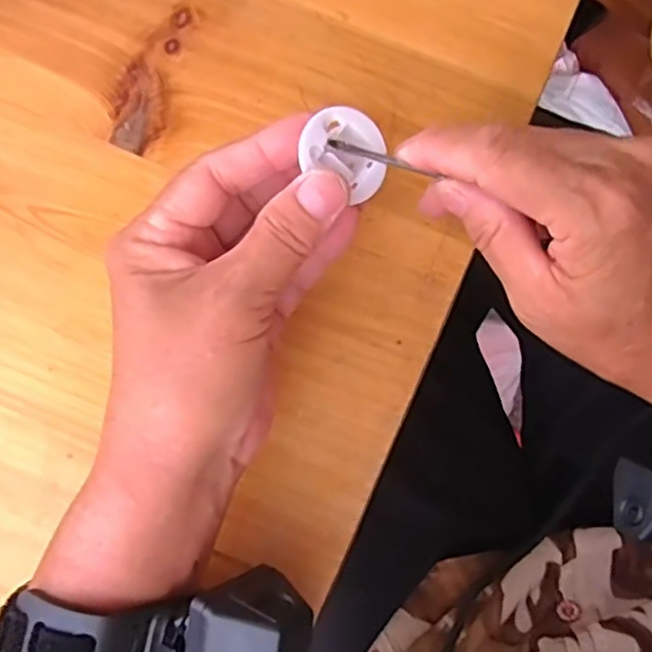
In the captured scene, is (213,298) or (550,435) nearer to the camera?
(213,298)

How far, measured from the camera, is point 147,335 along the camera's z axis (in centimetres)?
21.5

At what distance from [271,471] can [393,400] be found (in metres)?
0.060

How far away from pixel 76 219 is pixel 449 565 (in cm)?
29.3

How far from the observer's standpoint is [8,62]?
32.4 cm

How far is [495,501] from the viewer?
1.455 feet

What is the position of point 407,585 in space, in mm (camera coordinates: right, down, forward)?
(52, 167, 420)

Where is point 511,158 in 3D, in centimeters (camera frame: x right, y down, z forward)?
(5.9, -5.3, 20.7)

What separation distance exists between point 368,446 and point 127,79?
0.204m

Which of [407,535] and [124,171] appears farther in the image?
[407,535]

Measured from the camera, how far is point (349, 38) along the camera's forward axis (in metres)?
0.321

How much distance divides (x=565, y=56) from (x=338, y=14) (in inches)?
19.18

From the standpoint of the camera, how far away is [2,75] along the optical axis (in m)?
0.322

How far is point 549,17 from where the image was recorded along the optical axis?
318 mm

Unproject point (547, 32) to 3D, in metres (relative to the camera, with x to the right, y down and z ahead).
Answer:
(0.107, -0.141, 0.317)

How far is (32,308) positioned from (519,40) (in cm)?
25.7

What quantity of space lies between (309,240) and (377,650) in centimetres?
29.2

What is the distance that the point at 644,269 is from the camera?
0.208m

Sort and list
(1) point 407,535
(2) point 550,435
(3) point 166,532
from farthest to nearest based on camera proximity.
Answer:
(2) point 550,435 > (1) point 407,535 > (3) point 166,532

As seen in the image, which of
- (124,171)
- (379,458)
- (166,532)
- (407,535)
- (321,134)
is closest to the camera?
(166,532)

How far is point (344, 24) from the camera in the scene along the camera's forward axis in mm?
322

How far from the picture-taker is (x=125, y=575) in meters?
0.204
